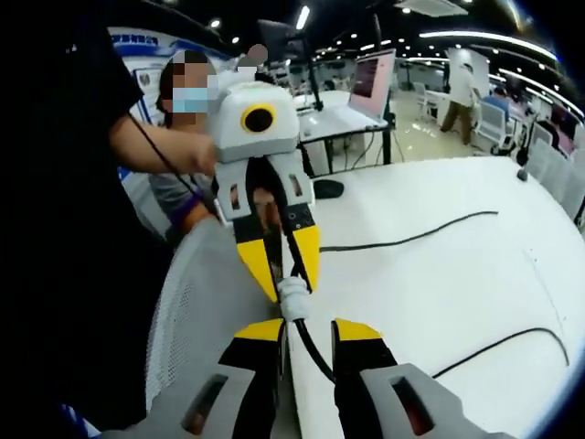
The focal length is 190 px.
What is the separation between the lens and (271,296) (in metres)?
0.132

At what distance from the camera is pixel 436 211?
391 mm

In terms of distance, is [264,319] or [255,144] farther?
[264,319]

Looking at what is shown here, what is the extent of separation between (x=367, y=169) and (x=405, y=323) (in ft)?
1.570

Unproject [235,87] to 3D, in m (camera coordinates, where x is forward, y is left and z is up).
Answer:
(0.123, 0.055, 0.116)

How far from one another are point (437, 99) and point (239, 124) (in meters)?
4.313

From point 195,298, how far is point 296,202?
209 mm

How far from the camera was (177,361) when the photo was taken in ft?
0.542

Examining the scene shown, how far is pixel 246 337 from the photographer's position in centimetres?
7.9

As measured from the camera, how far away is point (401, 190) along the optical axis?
0.472 metres

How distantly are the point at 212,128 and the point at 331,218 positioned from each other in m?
0.351

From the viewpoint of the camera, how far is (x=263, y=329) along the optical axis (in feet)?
0.290

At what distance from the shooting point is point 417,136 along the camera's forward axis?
8.395 ft

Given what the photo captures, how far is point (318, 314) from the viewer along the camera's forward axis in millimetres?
293

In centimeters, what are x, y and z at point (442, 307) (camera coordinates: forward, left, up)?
(23.8, -23.6, -13.4)

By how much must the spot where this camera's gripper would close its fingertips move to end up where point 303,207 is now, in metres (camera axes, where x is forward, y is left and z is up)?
(0.033, 0.003, 0.078)

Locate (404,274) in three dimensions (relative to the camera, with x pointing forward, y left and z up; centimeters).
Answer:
(30.5, -18.5, -8.5)

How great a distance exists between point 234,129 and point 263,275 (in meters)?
0.115

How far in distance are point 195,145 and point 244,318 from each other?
0.279 meters

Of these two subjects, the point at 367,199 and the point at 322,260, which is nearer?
the point at 322,260

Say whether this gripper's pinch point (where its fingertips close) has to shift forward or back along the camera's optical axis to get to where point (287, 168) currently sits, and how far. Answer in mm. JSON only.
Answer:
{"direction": "forward", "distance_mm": 47}

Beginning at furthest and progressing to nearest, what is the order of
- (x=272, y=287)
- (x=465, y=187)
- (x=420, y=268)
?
(x=465, y=187) → (x=420, y=268) → (x=272, y=287)

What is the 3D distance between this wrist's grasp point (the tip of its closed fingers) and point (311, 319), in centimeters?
18.5

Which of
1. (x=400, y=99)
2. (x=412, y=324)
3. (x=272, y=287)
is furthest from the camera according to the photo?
(x=400, y=99)

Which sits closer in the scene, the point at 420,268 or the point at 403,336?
the point at 403,336

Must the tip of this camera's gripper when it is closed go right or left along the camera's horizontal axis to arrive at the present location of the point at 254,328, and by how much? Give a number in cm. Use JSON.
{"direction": "left", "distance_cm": 2.9}

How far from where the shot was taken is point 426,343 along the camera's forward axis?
0.682ft
